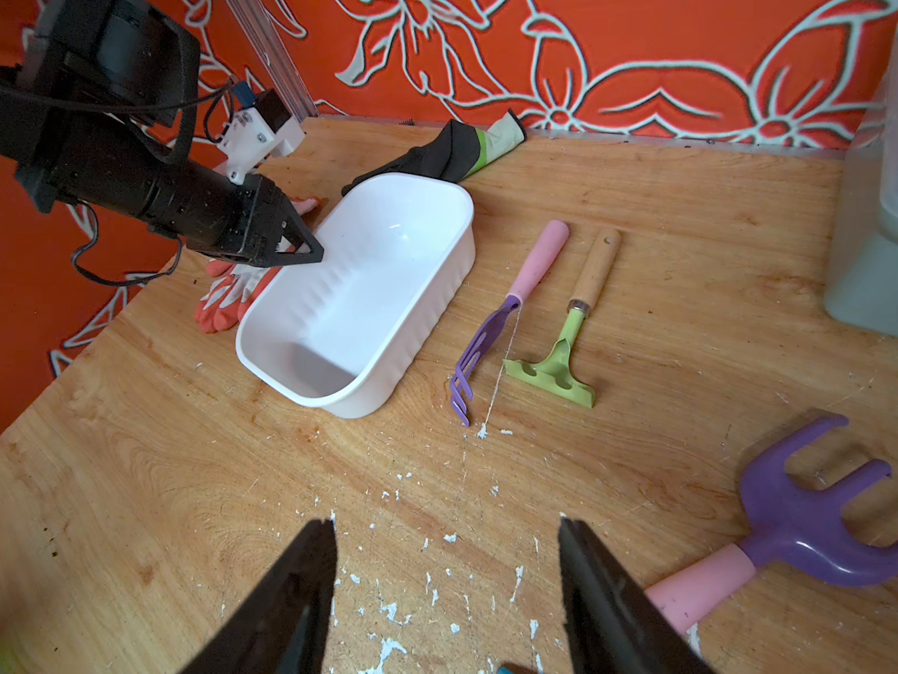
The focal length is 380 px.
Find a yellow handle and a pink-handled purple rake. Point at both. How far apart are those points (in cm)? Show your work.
Yellow handle: pixel (606, 244), depth ~ 35.7 cm
Pink-handled purple rake: pixel (557, 232), depth ~ 37.9 cm
Offset across the image ~ 4.3 cm
Depth offset = 37.9 - 35.7 = 2.2 cm
Total distance = sqrt(offset across the image**2 + depth offset**2) = sqrt(4.3**2 + 2.2**2) = 4.8 cm
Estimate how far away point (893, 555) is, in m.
0.200
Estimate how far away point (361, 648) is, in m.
0.257
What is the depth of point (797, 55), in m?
0.349
